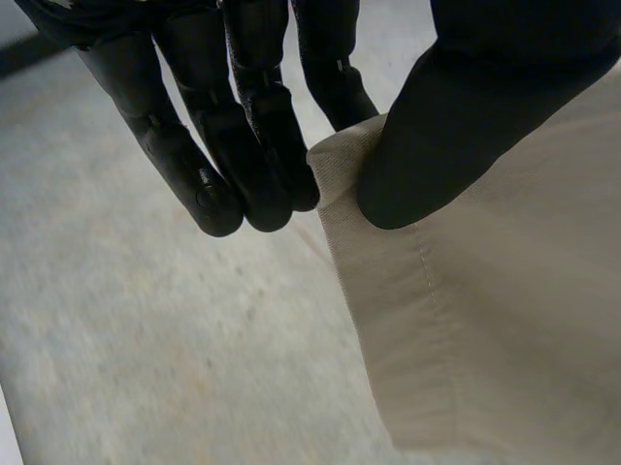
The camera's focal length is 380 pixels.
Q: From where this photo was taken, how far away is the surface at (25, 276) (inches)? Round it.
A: approximately 29 in
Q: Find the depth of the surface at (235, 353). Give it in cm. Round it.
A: approximately 63 cm
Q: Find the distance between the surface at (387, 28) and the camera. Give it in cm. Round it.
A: approximately 103 cm
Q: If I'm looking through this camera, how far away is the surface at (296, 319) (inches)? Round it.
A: approximately 25 in
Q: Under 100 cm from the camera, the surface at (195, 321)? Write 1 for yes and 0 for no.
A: 1
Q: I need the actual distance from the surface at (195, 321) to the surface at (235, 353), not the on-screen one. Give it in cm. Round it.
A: approximately 9 cm
